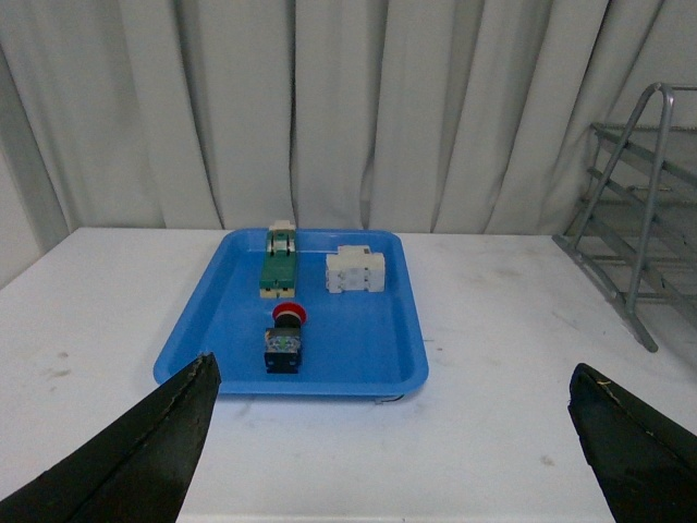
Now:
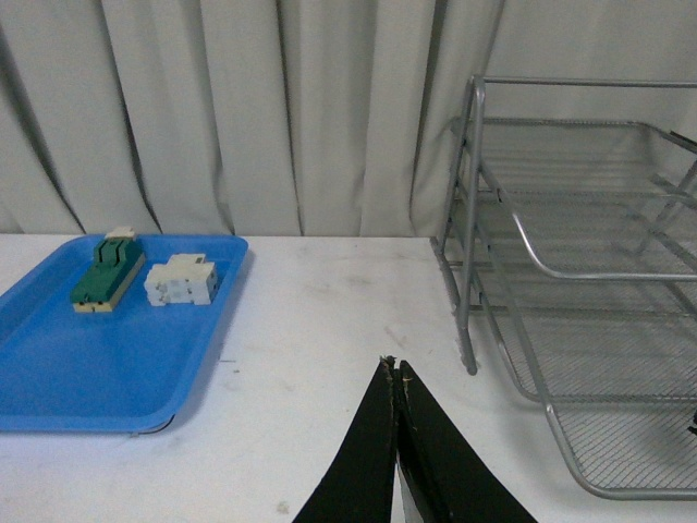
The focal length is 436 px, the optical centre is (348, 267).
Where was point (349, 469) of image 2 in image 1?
on the gripper
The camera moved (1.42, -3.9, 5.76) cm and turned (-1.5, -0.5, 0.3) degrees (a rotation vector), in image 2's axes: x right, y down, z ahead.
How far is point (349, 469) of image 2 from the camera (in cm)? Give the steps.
In image 1: it moves with the camera, so can't triangulate
Depth ~ 6.6 cm
